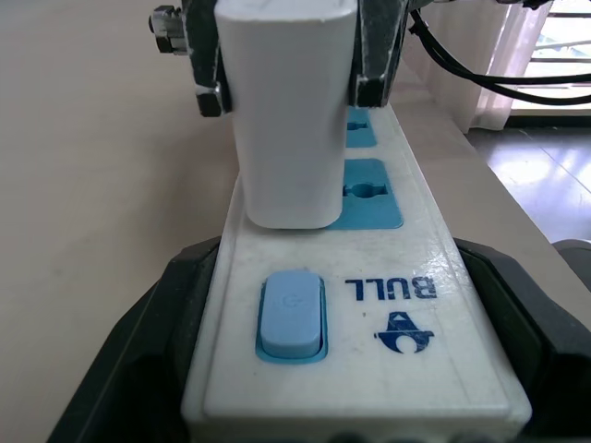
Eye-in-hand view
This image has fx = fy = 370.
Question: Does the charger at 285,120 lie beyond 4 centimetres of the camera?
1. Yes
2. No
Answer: 1

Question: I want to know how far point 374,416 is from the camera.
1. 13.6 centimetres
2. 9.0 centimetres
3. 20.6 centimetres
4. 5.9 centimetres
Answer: 4

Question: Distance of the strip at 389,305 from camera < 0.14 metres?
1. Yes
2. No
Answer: 1

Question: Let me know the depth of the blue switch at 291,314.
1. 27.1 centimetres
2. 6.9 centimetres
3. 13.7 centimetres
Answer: 2

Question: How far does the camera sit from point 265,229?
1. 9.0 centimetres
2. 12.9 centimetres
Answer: 1

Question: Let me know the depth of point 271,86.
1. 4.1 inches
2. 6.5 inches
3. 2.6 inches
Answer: 3

